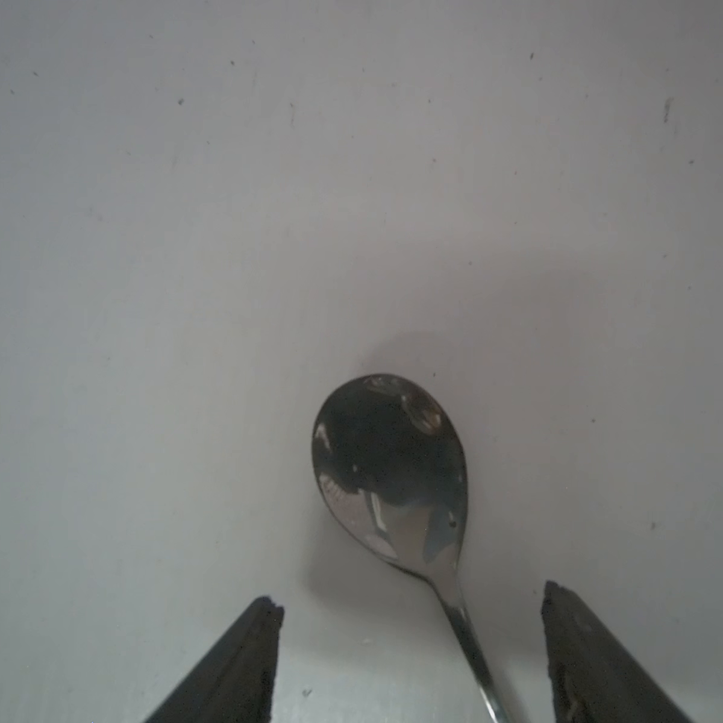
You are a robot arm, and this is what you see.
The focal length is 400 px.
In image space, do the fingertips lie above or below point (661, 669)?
Above

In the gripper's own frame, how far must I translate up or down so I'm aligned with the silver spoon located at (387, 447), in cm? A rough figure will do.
up by 3

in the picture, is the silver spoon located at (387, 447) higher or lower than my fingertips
Higher

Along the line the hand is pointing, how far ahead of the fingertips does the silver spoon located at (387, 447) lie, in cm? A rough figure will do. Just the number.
2

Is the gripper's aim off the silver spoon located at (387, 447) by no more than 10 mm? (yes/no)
No

